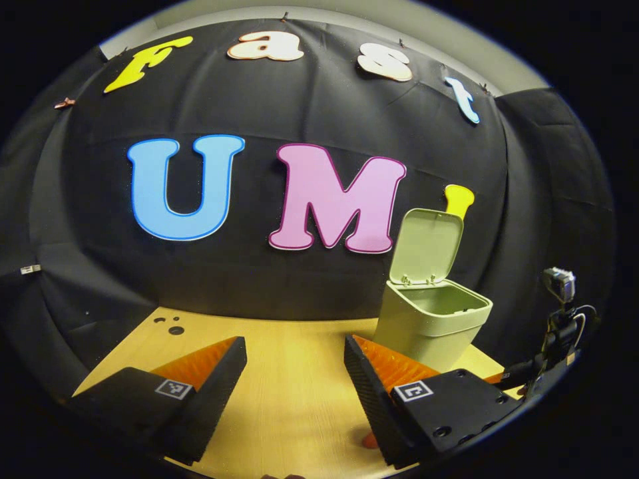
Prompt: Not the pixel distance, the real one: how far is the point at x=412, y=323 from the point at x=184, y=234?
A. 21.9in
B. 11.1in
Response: A

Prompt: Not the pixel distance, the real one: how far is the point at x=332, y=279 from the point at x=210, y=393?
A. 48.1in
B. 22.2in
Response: B

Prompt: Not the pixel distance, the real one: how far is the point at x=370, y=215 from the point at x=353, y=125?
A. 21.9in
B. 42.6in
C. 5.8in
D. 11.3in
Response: D

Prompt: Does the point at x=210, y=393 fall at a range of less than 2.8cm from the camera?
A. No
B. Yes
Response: A

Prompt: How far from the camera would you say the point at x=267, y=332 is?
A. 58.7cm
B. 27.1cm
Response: A

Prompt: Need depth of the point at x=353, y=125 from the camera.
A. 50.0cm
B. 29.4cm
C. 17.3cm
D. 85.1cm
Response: A

